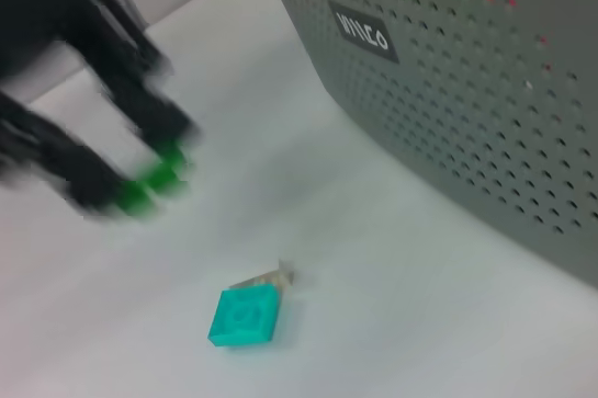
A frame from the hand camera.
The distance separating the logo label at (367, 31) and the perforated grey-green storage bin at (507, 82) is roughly 9.2 centimeters.
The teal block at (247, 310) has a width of 3.4 centimeters.
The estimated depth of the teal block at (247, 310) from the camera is 34.6 centimeters.
